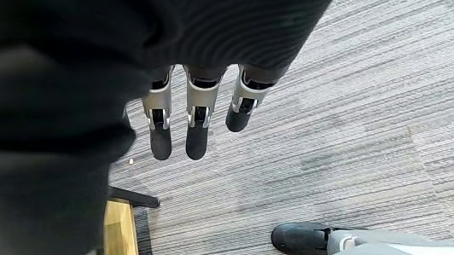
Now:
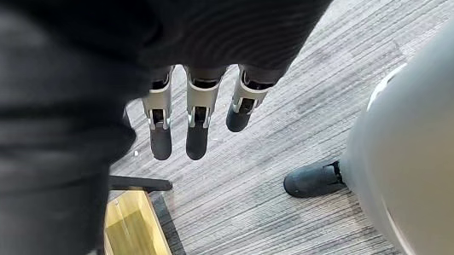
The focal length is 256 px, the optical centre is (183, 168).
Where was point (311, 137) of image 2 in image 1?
[309, 196]
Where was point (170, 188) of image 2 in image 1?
[156, 206]
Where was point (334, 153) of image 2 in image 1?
[326, 218]
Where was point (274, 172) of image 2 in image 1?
[264, 220]
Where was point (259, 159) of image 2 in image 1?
[253, 202]
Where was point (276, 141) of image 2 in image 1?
[273, 190]
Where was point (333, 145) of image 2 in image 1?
[327, 209]
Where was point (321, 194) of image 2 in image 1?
[305, 254]
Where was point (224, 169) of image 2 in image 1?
[216, 203]
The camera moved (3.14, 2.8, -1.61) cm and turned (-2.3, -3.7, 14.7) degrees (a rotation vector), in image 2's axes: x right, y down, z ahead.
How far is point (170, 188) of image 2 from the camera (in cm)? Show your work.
In image 1: (156, 206)
Lens distortion: small
Without the rotation = (156, 206) rotated by (2.3, 3.7, -14.7) degrees = (182, 199)
Shift in x = 182 - 170 = 12 px
Pixels from centre = 182 - 183 = -1 px
Depth = (focal length * move right - pixels from centre * move ahead) / shift = (256 * 3.14 - (-1) * (-1.61)) / 12 = (803.84 - 1.61) / 12 = 802.23 / 12 = 66.9 cm
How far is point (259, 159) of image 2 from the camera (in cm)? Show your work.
In image 1: (253, 202)
Lens distortion: small
Without the rotation = (253, 202) rotated by (2.3, 3.7, -14.7) degrees = (276, 171)
Shift in x = 276 - 259 = 17 px
Pixels from centre = 276 - 183 = 93 px
Depth = (focal length * move right - pixels from centre * move ahead) / shift = (256 * 3.14 - 93 * (-1.61)) / 17 = (803.84 - (-149.73)) / 17 = 953.57 / 17 = 56.1 cm
